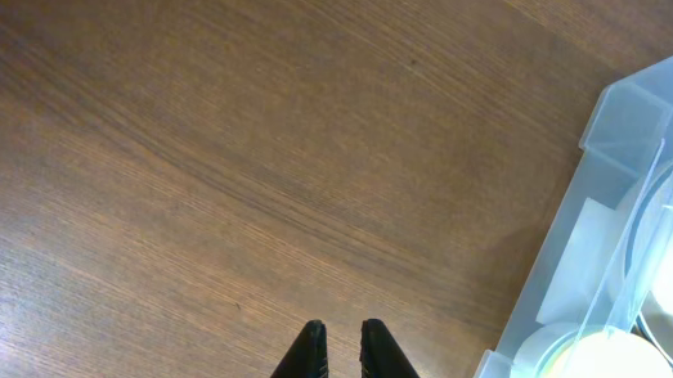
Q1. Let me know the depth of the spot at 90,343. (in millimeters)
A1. Estimated at 333 millimeters.

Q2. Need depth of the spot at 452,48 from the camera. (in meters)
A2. That's 0.369 meters.

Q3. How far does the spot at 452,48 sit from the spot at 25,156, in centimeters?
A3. roughly 36.1 centimeters

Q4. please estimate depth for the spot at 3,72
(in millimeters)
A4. It's about 327 millimeters away.

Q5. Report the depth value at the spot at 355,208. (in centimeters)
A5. Depth: 35.9 centimeters.

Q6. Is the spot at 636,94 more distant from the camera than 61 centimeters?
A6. No

